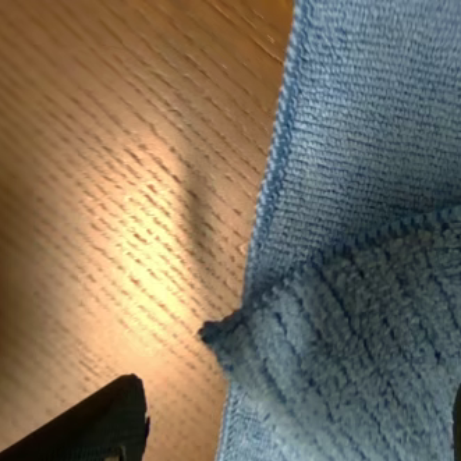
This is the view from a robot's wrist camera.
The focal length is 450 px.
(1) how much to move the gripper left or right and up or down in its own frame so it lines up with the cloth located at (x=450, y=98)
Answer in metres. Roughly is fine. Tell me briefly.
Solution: Move 0.03 m to the right and 0.06 m up.
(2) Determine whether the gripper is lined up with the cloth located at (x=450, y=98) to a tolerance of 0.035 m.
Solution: No
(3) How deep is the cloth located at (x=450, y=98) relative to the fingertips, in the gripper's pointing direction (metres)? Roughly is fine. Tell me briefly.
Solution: 0.03 m from the fingertips.
